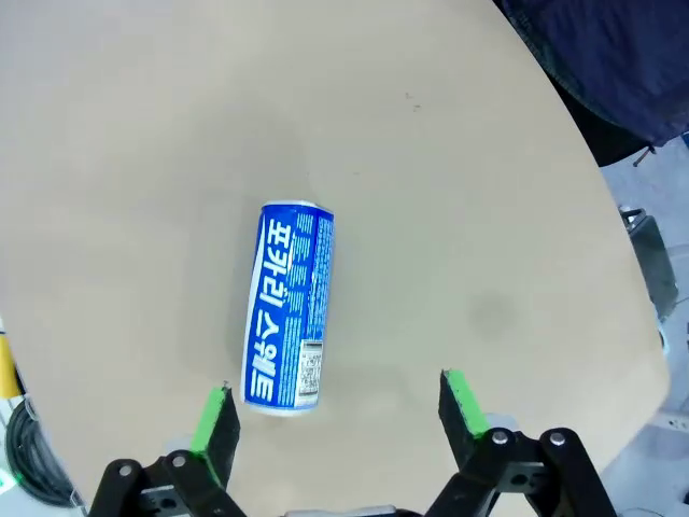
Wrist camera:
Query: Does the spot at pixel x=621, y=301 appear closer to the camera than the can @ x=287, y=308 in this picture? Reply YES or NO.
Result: NO
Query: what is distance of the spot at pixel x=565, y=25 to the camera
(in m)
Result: roughly 0.317 metres
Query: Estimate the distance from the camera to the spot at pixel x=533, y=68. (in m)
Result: roughly 0.350 metres
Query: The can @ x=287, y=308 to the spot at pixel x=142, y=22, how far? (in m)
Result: roughly 0.313 metres
